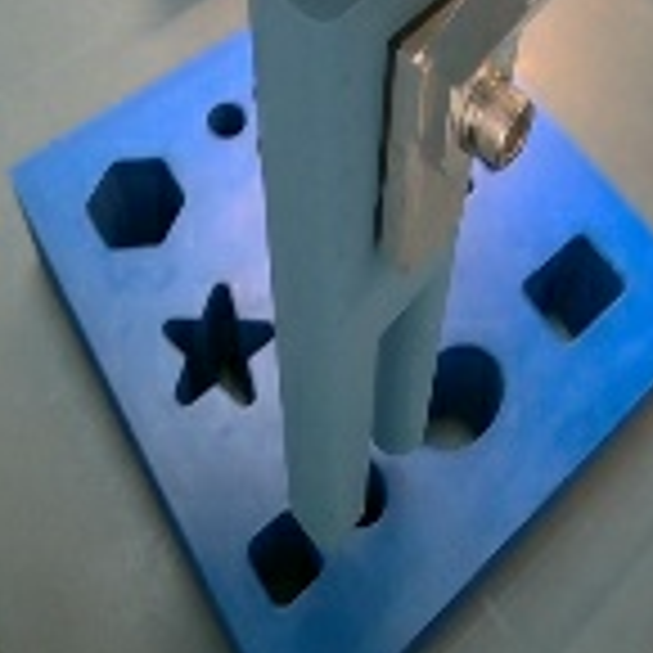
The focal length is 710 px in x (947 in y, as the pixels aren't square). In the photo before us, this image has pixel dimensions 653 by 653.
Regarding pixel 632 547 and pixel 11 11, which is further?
pixel 11 11

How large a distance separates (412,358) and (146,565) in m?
0.153

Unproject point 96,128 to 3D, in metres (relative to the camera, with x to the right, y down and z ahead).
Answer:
(-0.109, -0.070, 0.333)

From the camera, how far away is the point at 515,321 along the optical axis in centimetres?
30.0

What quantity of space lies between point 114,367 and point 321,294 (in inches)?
6.40

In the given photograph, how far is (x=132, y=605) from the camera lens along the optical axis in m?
0.293

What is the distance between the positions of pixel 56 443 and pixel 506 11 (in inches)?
10.59

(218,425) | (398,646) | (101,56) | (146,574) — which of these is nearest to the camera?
(398,646)

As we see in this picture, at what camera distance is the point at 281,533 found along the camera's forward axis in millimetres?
269

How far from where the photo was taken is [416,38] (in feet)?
0.365

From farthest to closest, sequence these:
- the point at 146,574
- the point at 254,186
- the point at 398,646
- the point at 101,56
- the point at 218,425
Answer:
the point at 101,56 > the point at 254,186 > the point at 146,574 > the point at 218,425 > the point at 398,646

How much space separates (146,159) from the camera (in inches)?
12.91

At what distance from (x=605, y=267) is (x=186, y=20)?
0.276 metres

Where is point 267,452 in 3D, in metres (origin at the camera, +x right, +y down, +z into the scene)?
(-0.022, 0.036, 0.270)

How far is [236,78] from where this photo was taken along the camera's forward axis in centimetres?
35.1

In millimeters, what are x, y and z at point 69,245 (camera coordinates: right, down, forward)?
(-111, -26, 305)

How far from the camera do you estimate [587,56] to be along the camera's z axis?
445 mm

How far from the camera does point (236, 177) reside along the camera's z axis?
1.063 ft

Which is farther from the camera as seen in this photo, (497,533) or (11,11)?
(11,11)

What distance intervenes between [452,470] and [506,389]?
3.7cm

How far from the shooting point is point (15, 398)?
0.329 meters

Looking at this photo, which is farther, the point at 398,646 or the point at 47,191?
the point at 47,191

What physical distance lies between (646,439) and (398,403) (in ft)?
0.563
